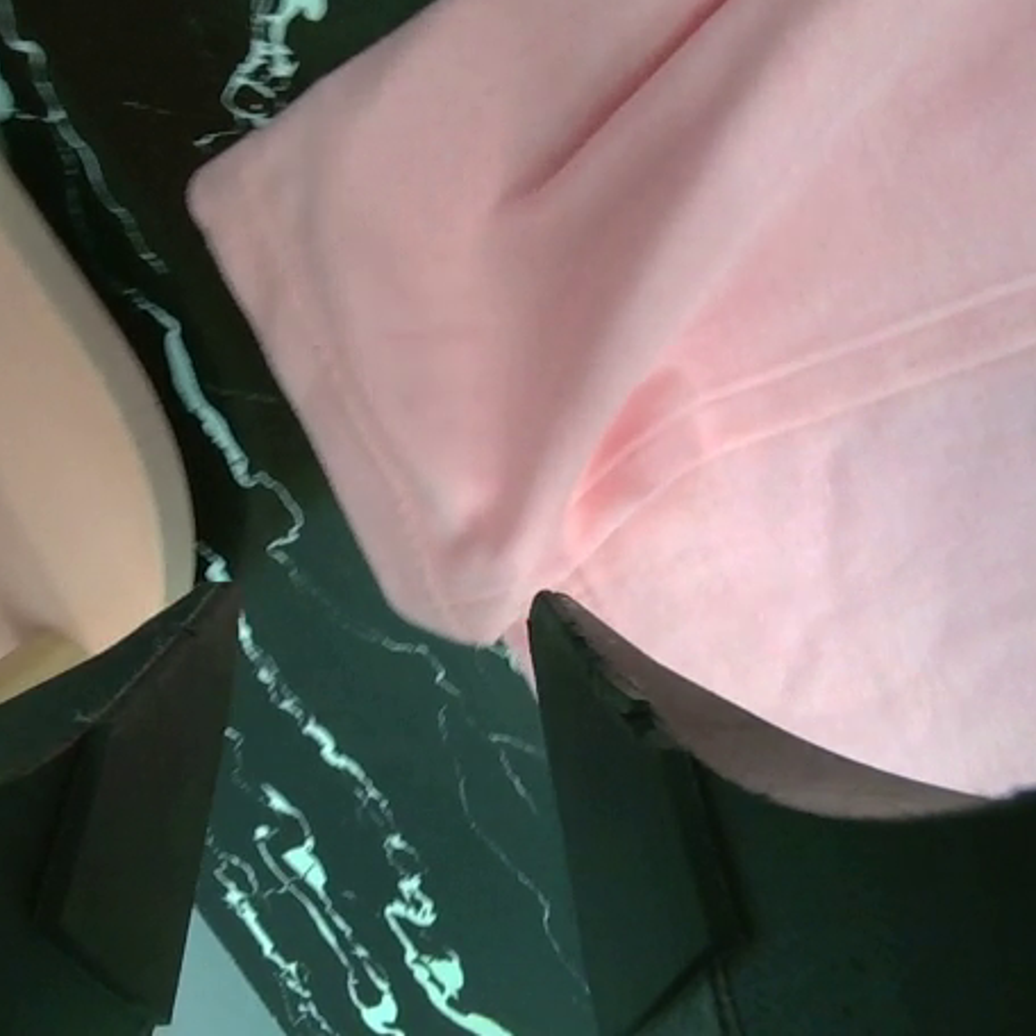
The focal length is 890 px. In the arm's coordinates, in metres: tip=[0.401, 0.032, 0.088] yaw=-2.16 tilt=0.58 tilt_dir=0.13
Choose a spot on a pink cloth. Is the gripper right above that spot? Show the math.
Pink cloth: at (675, 285)
Where the gripper would land: (501, 470)
Gap right in the image ≈ 0.032 m
Gap up in the image ≈ 0.046 m
Image right, in the arm's axes = (cos(yaw), sin(yaw)) = (cos(-2.16), sin(-2.16)) = (-0.556, -0.831)
Image up, in the arm's axes = (-sin(yaw), cos(yaw)) = (0.831, -0.556)
Move = gap right · image right + gap up · image up = 0.032 · (-0.556, -0.831) + 0.046 · (0.831, -0.556) = (0.020, -0.052) m
New position = tip + move = (0.401, 0.032) + (0.020, -0.052) = (0.421, -0.020) m
Length of the move = √(0.020² + (-0.052)²) = 0.056 m
Lined up (within 0.02 m)? 0.056 ≥ 0.02, so no
